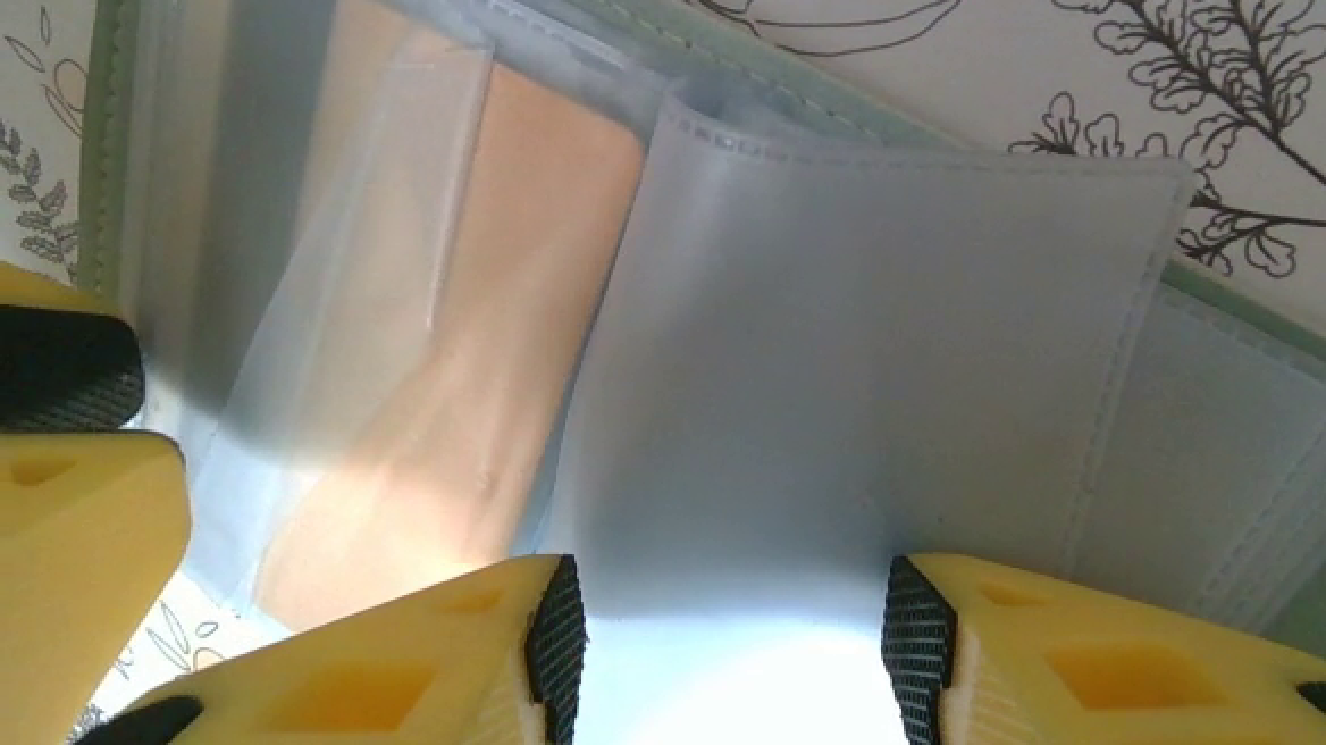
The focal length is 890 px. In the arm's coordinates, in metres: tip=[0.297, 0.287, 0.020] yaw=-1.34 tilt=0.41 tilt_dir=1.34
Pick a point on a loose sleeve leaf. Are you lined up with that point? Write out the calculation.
Loose sleeve leaf: at (909, 346)
Going straight down, the gripper lands at: (750, 582)
Offset right in the picture ≈ 0.016 m
Offset up in the picture ≈ 0.029 m
Picture right, in the arm's axes = (cos(yaw), sin(yaw)) = (cos(-1.34), sin(-1.34)) = (0.229, -0.973)
Picture up, in the arm's axes = (-sin(yaw), cos(yaw)) = (0.973, 0.229)
Move = offset right × picture right + offset up × picture up = 0.016 × (0.229, -0.973) + 0.029 × (0.973, 0.229) = (0.032, -0.009) m
New position = tip + move = (0.297, 0.287) + (0.032, -0.009) = (0.329, 0.278) m
Length of the move = √(0.032² + (-0.009)²) = 0.033 m
Lined up (within 0.02 m)? 0.033 ≥ 0.02, so no
